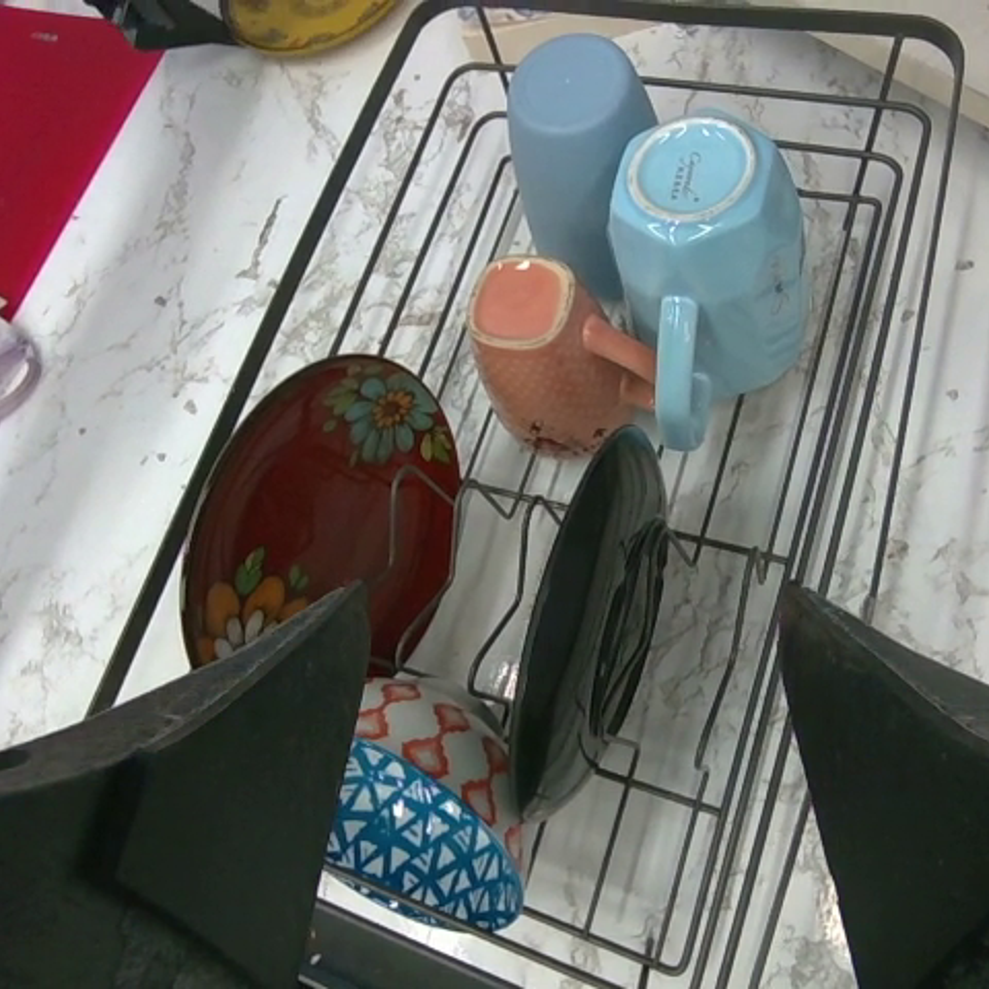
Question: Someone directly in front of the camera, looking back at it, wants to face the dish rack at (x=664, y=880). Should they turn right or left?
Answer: left

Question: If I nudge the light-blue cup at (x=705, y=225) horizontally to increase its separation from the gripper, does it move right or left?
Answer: right

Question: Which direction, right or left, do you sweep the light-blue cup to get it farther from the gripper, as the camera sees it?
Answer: right

